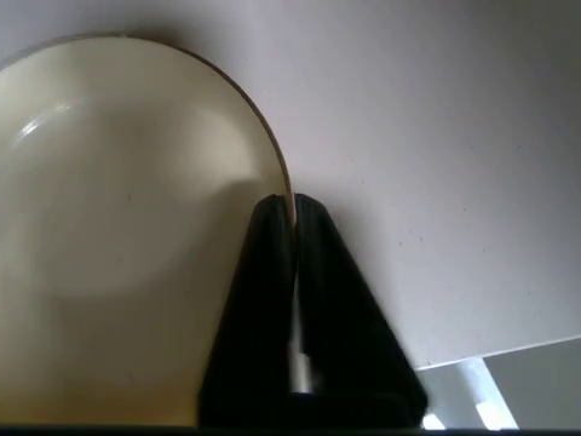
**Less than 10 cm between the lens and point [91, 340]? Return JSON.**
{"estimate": false}

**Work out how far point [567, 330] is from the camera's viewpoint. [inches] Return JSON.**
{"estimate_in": 5.4}

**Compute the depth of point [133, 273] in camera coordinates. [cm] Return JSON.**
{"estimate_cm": 15.2}

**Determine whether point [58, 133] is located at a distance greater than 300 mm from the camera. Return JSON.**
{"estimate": false}

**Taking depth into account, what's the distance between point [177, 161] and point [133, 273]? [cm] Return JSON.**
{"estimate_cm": 4.7}

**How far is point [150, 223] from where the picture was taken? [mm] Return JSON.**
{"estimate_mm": 153}

